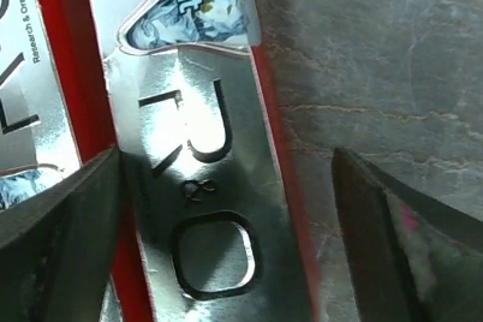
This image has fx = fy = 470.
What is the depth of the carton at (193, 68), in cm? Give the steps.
Real span ≈ 4.8 cm
Edges: (108, 87), (264, 54)
Span in pixels = √((264 − 108)² + (87 − 54)²) = 159 px
Depth = focal length × real span ÷ span in pixels = 470 × 4.8 ÷ 159 = 14.2 cm
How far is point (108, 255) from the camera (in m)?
0.13
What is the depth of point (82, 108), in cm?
15.0
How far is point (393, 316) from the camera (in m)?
0.10
